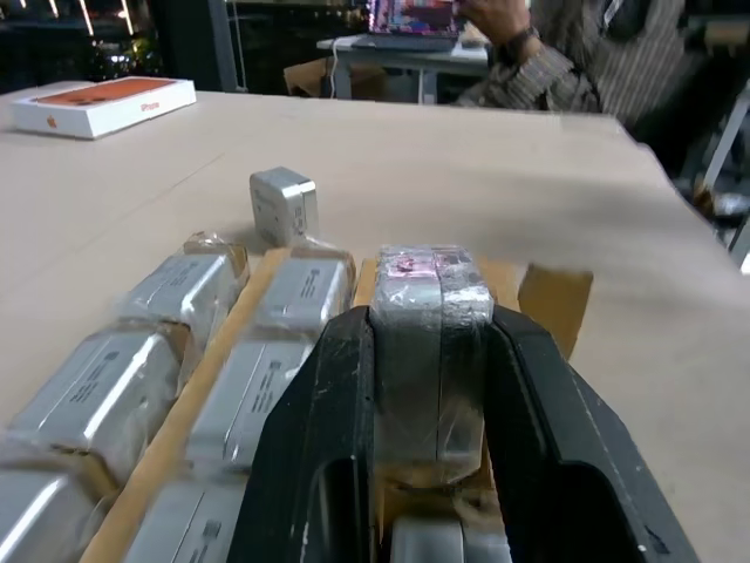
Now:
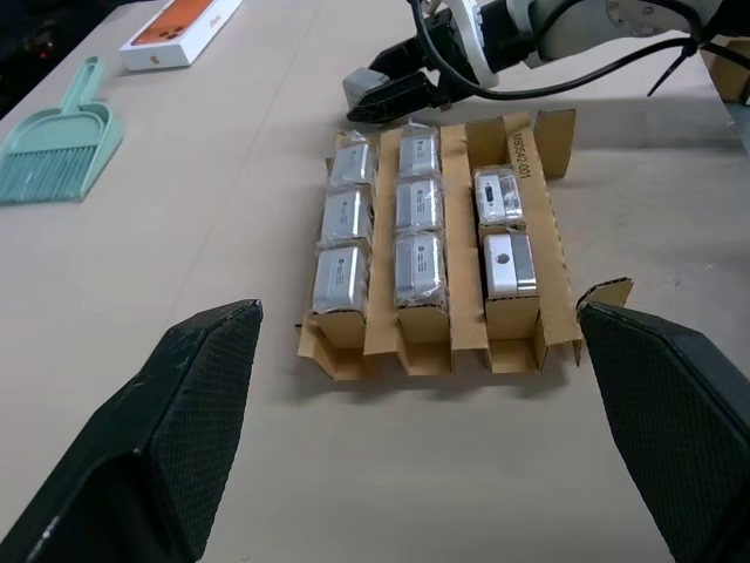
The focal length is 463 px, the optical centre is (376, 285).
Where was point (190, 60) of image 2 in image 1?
[95, 133]
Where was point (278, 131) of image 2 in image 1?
[141, 226]
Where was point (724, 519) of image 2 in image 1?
on the gripper
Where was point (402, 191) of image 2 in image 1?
[241, 356]
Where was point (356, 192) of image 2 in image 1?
[150, 338]
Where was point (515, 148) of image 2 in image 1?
hidden
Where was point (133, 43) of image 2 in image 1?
[33, 100]
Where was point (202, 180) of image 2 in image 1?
out of view
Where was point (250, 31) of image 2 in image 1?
[186, 124]
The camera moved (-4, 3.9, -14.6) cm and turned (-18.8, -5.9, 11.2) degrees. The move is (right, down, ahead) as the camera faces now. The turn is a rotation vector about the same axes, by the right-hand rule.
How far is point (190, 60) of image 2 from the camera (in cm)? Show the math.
Same point in image 1: (95, 133)
Lens distortion: small
Without the rotation = (95, 133) rotated by (18.8, 5.9, -11.2) degrees = (78, 19)
Disparity in x = 78 − 190 = -112 px
Pixels from centre = 78 − 376 = -298 px
Depth = (focal length × move right − pixels from centre × move ahead) / disparity = (463 × (-4) − (-298) × (-14.6)) / (-112) = (-1852 − 4350.8) / (-112) = -6202.8 / (-112) = 55.4 cm
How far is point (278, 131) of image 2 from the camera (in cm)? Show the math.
Same point in image 1: (141, 226)
Lens distortion: small
Without the rotation = (141, 226) rotated by (18.8, 5.9, -11.2) degrees = (160, 113)
Disparity in x = 160 − 278 = -118 px
Pixels from centre = 160 − 376 = -216 px
Depth = (focal length × move right − pixels from centre × move ahead) / disparity = (463 × (-4) − (-216) × (-14.6)) / (-118) = (-1852 − 3153.6) / (-118) = -5005.6 / (-118) = 42.4 cm
